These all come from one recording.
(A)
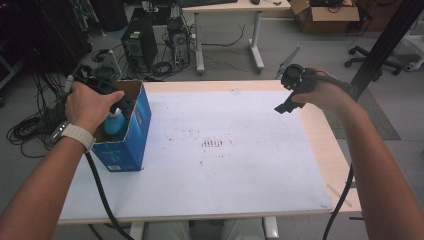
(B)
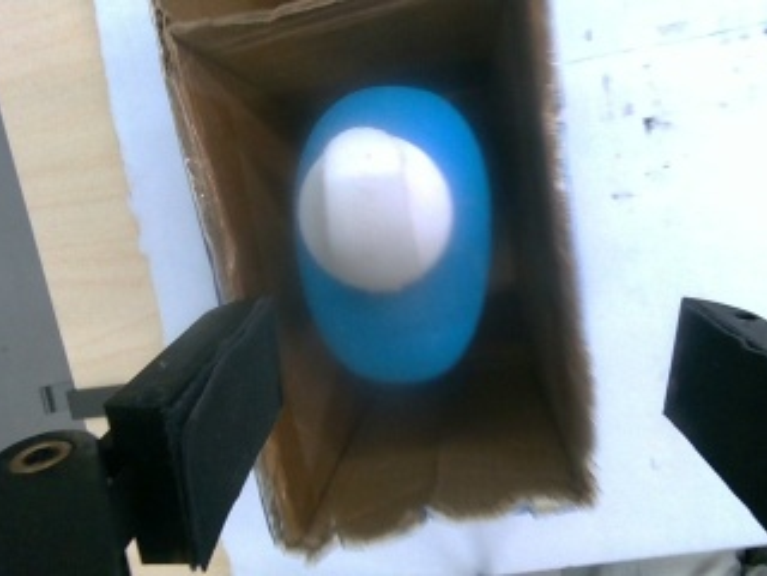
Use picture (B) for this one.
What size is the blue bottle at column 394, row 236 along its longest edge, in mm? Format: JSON {"result_mm": 79}
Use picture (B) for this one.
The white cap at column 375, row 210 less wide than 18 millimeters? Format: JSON {"result": false}
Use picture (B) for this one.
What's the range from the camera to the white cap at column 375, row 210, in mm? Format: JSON {"result_mm": 102}
